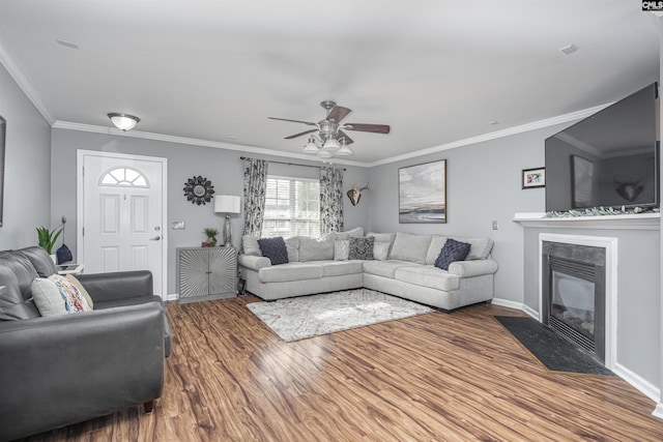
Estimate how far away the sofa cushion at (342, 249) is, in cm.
588.7
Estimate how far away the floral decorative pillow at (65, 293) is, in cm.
196.0
